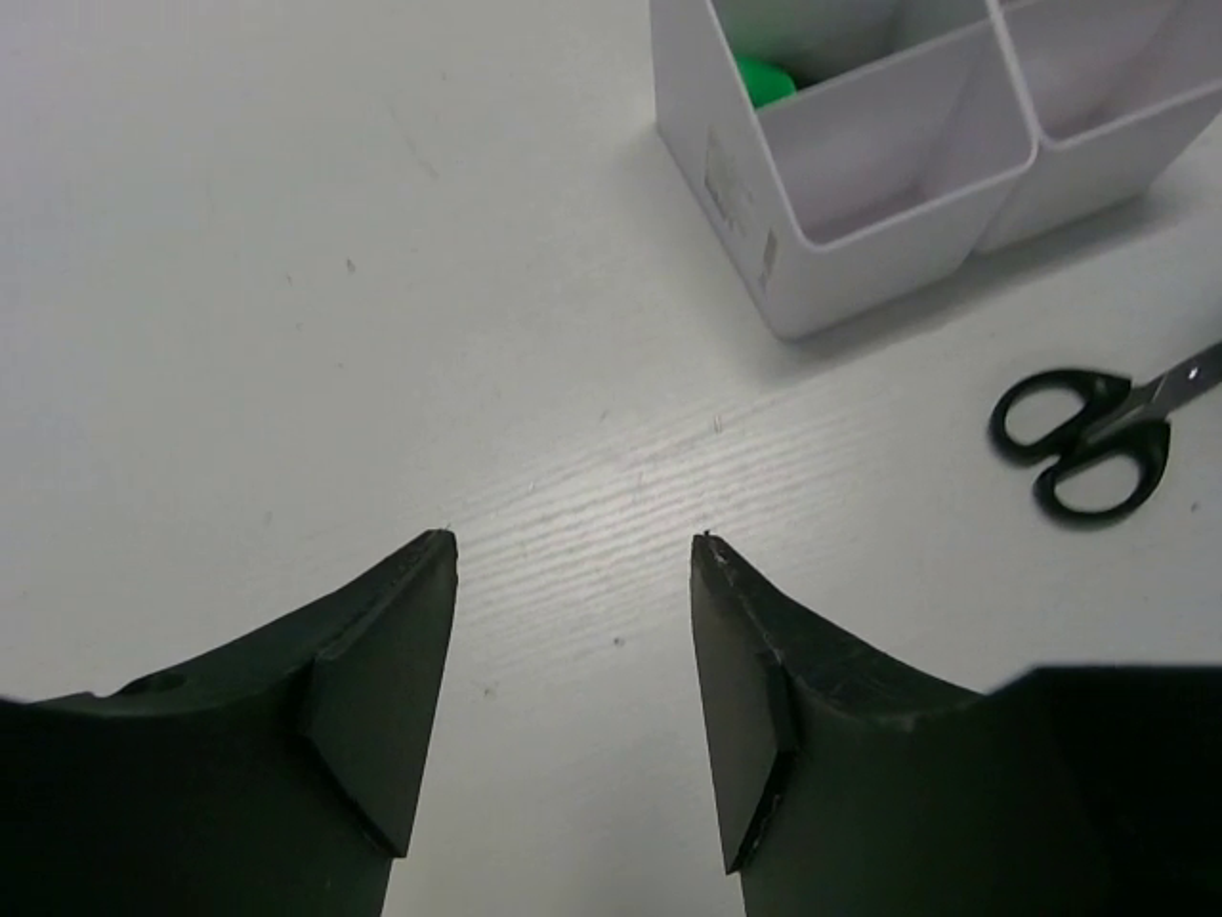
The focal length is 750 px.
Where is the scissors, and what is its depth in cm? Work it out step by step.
Location: (1121, 419)
Edges: (1102, 373), (1126, 514)
Span in pixels = sqrt((1126 - 1102)**2 + (514 - 373)**2) = 143 px
True span ~ 5.8 cm
Distance = focal length * true span / span in pixels = 750 * 5.8 / 143 = 30.4 cm
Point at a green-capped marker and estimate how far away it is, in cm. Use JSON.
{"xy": [766, 81], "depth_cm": 29.0}
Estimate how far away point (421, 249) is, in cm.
36.0
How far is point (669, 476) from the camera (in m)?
0.313
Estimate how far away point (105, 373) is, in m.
0.355
